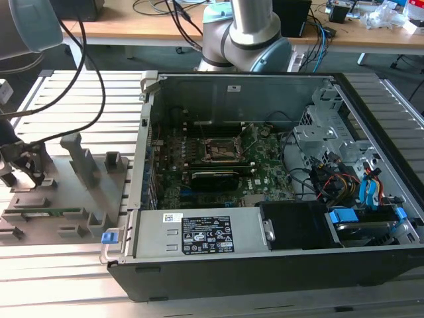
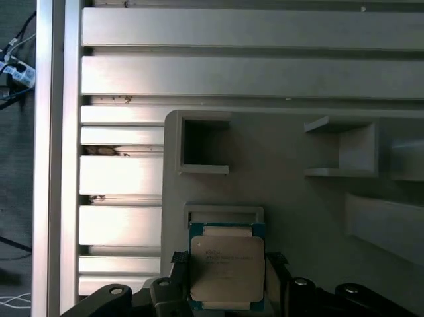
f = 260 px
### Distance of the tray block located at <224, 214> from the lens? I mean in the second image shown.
~190 millimetres

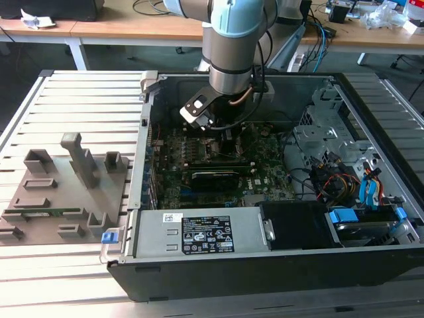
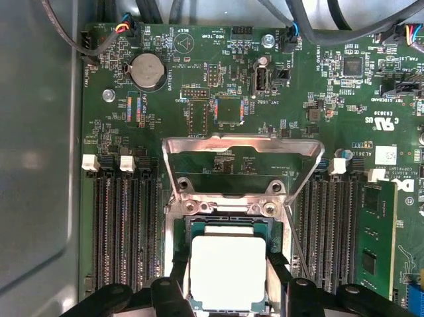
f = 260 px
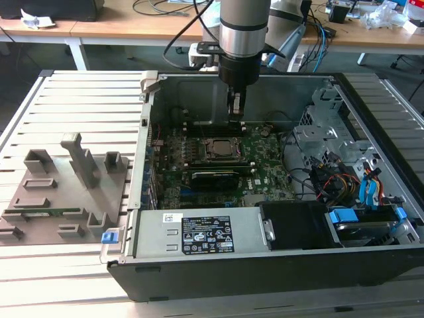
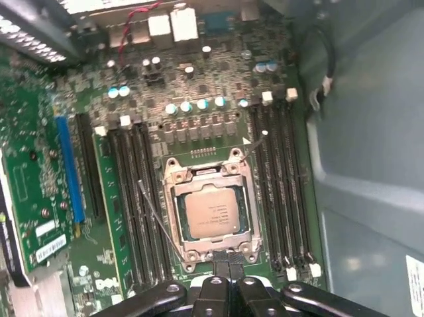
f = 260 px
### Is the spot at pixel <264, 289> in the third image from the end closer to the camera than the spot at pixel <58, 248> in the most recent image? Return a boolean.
true

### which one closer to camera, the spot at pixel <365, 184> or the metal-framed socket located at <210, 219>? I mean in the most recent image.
the spot at pixel <365, 184>

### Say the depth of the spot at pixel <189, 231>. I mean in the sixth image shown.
~224 millimetres

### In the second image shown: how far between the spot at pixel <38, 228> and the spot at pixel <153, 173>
~99 millimetres

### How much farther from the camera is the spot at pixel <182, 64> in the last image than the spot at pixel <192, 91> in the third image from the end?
63 millimetres

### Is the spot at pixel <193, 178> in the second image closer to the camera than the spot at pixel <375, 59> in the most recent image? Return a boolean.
false

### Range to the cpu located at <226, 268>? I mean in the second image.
~144 millimetres

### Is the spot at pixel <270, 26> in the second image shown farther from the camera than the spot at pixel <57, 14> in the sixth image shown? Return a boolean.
true

